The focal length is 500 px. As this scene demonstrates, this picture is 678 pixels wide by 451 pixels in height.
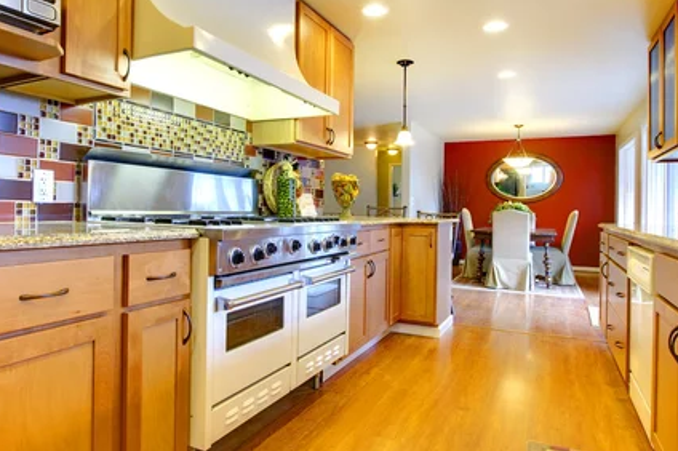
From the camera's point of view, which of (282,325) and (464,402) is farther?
(464,402)

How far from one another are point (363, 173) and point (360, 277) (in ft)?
17.8

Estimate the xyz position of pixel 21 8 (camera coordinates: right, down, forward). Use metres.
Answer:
(-0.88, -0.60, 1.29)

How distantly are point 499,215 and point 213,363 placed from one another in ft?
16.0

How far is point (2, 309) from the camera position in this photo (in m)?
1.05

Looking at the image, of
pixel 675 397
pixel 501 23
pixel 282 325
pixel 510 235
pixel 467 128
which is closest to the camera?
pixel 675 397

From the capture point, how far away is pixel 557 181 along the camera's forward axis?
8654mm

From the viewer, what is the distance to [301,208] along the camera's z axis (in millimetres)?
3245

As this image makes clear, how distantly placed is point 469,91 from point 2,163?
4.66 meters

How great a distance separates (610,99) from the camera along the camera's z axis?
5648 mm

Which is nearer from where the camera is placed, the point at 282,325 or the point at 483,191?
the point at 282,325

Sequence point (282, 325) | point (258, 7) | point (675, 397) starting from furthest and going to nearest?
point (258, 7)
point (282, 325)
point (675, 397)

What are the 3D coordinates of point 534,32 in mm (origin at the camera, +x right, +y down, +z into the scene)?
(1367, -1358, 3525)

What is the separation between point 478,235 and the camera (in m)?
6.56

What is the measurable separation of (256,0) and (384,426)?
7.11 feet

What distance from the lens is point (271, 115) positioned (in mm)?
2843

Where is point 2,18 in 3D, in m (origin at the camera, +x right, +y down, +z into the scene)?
(-0.92, -0.57, 1.27)

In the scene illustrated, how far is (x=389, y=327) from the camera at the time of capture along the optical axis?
3.65 meters

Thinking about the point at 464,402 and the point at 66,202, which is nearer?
the point at 66,202

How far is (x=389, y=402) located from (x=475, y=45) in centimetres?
270

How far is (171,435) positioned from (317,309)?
985 millimetres

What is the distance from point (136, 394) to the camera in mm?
1437

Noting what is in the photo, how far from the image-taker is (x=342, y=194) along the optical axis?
348 cm
